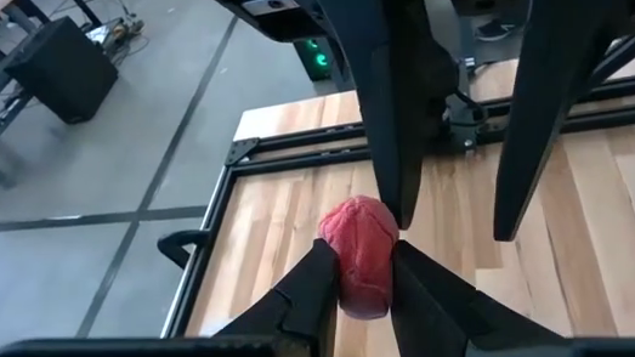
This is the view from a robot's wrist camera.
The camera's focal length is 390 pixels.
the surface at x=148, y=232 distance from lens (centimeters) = 218
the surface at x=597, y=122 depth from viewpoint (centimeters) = 54
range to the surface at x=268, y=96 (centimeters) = 265
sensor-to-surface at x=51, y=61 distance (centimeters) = 315
